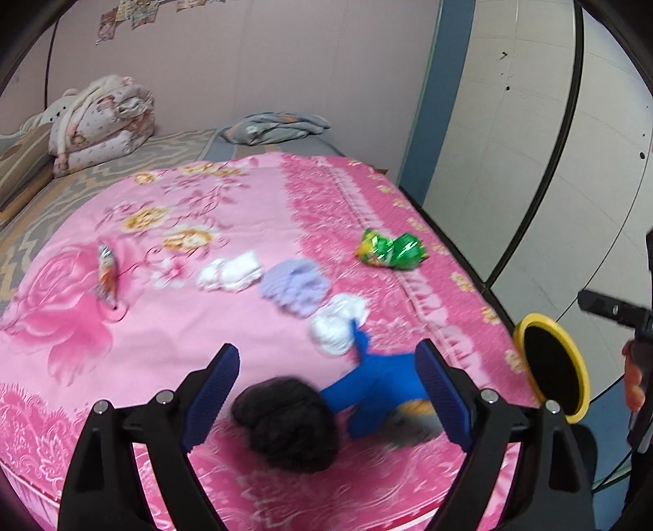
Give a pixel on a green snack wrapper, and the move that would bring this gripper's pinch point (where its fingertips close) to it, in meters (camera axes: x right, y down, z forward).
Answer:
[390, 249], offset (0.094, -0.077, 0.229)

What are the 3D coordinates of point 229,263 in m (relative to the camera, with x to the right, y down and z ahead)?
(-0.119, -0.018, 0.293)

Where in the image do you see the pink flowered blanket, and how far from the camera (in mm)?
(229, 311), 280 mm

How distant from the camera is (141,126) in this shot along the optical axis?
0.950m

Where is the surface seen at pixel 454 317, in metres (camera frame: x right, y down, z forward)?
(0.181, 0.056, 0.321)

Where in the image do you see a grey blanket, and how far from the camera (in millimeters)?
(278, 127), 1013 millimeters

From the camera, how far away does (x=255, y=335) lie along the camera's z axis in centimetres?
26.2

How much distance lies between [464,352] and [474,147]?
123.2 cm

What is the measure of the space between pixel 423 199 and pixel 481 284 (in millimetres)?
741

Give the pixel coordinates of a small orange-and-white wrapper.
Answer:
(106, 274)

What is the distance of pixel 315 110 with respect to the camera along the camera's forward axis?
1365 mm

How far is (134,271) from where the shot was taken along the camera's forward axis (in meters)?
0.289

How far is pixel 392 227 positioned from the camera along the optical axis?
0.482 meters

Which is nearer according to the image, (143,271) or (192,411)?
(192,411)

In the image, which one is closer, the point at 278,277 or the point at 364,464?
the point at 364,464

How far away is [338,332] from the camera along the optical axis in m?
0.236

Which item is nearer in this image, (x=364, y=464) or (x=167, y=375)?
(x=364, y=464)

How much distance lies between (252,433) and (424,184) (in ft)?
5.594

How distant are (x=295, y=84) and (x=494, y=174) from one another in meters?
1.263

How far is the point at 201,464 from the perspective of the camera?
0.466ft

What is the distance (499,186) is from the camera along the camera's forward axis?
2.974 ft
